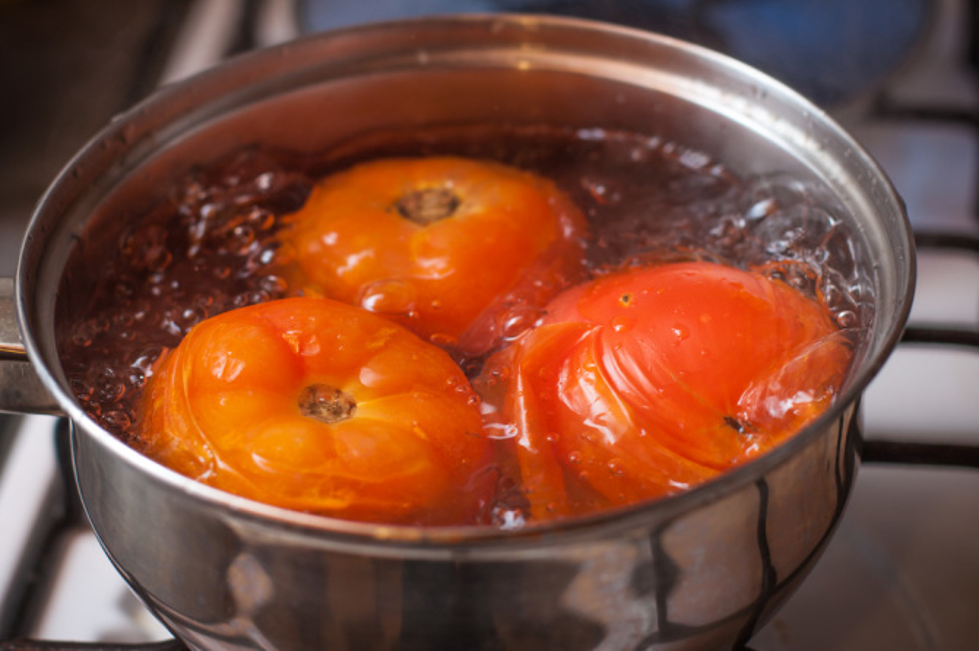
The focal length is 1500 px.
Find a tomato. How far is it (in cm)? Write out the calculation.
Position in the image: (659, 381)
Opposite edges: (490, 428), (837, 329)
Apparent size = √((837 - 490)² + (428 - 329)²) = 361 px
Real size ≈ 7.9 cm
Depth = focal length × real size / apparent size = 1500 × 7.9 / 361 = 32.8 cm
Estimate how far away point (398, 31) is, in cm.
38.8
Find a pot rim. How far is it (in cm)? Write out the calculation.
Position in the image: (411, 532)
Opposite edges: (24, 327), (908, 305)
Apparent size = √((908 - 24)² + (327 - 305)²) = 884 px
Real size ≈ 15.6 cm
Depth = focal length × real size / apparent size = 1500 × 15.6 / 884 = 26.5 cm
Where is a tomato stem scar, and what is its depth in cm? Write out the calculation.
Position in the image: (427, 205)
Opposite edges: (395, 207), (461, 202)
Apparent size = √((461 - 395)² + (207 - 202)²) = 66 px
Real size ≈ 1.7 cm
Depth = focal length × real size / apparent size = 1500 × 1.7 / 66 = 38.6 cm
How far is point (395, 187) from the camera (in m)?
0.383
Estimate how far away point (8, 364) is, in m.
0.305
